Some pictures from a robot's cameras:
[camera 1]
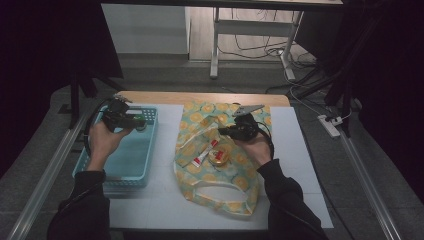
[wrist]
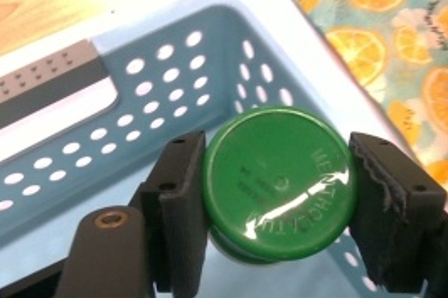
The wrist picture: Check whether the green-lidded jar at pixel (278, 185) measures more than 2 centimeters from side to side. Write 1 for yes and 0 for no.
1
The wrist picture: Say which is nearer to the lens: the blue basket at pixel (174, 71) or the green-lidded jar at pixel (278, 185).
green-lidded jar
